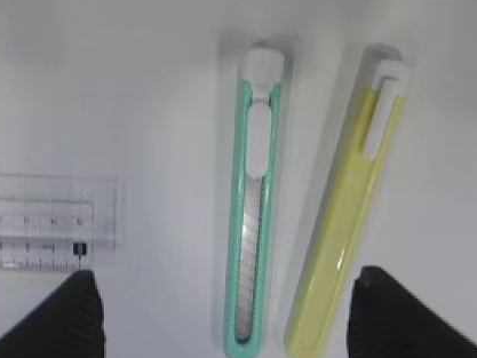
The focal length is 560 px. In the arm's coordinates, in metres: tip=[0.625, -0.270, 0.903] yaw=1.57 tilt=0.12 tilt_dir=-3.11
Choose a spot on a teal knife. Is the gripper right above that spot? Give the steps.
Teal knife: at (251, 206)
Going straight down, the gripper lands at: (218, 152)
Gap right in the image ≈ 0.013 m
Gap up in the image ≈ -0.021 m
Image right, in the arm's axes = (cos(yaw), sin(yaw)) = (cos(1.57), sin(1.57)) = (0.001, 1.000)
Image up, in the arm's axes = (-sin(yaw), cos(yaw)) = (-1.000, 0.001)
Move = gap right × image right + gap up × image up = 0.013 × (0.001, 1.000) + (-0.021) × (-1.000, 0.001) = (0.021, 0.013) m
Goal = tip + move = (0.625, -0.270) + (0.021, 0.013) = (0.646, -0.257) m
Length of the move = √(0.021² + 0.013²) = 0.025 m
Lined up (within 0.02 m)? 0.025 ≥ 0.02, so no
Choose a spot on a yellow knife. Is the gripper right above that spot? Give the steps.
Yellow knife: at (346, 206)
Going straight down, the gripper lands at: (218, 152)
Gap right in the image ≈ 0.050 m
Gap up in the image ≈ -0.019 m
Image right, in the arm's axes = (cos(yaw), sin(yaw)) = (cos(1.57), sin(1.57)) = (0.001, 1.000)
Image up, in the arm's axes = (-sin(yaw), cos(yaw)) = (-1.000, 0.001)
Move = gap right × image right + gap up × image up = 0.050 × (0.001, 1.000) + (-0.019) × (-1.000, 0.001) = (0.019, 0.050) m
Goal = tip + move = (0.625, -0.270) + (0.019, 0.050) = (0.644, -0.220) m
Length of the move = √(0.019² + 0.050²) = 0.053 m
Lined up (within 0.02 m)? 0.053 ≥ 0.02, so no
